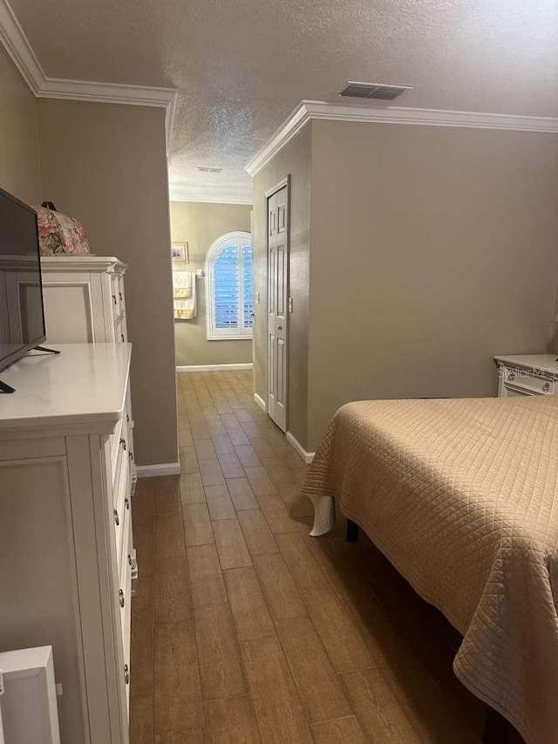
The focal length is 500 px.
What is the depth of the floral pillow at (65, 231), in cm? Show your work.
Endpoints: (38, 231), (85, 231)
Physical size ≈ 20.3 cm
Size in the image = 85 - 38 = 47 px
Depth = focal length · physical size / size in the image = 500 · 20.3 / 47 = 216.0 cm
